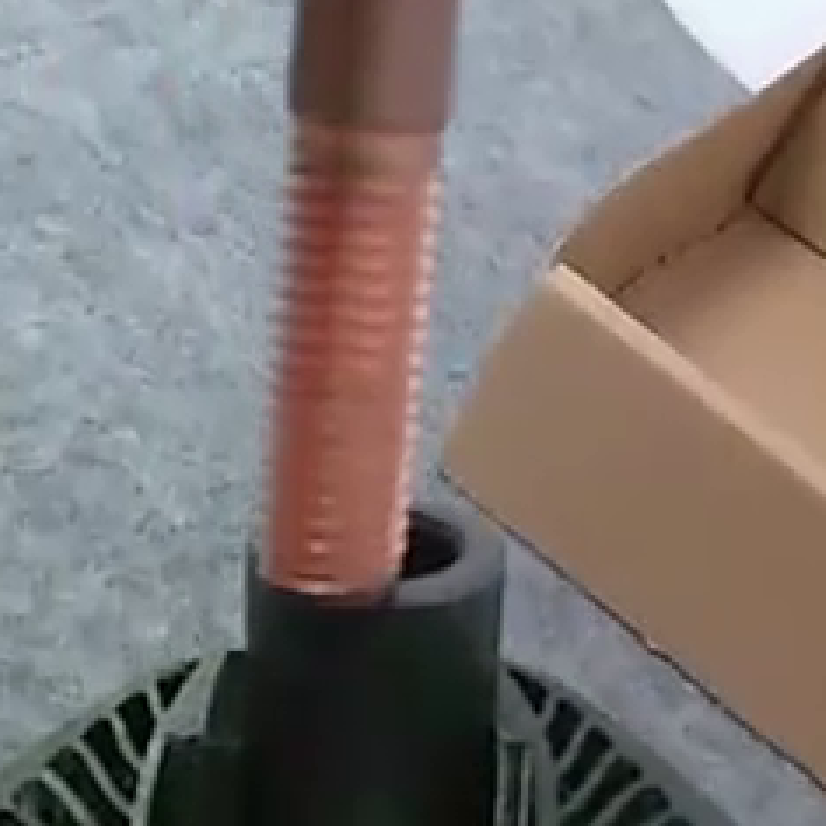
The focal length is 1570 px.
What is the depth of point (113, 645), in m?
0.314
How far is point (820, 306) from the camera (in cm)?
48.2
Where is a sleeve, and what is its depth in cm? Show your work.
Location: (355, 785)
Opposite edges: (172, 758), (493, 775)
Size in pixels = sqrt((493 - 172)^2 + (775 - 758)^2) = 321 px
True size ≈ 2.5 cm
Distance = focal length * true size / size in pixels = 1570 * 2.5 / 321 = 12.2 cm
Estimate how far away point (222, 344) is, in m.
0.379
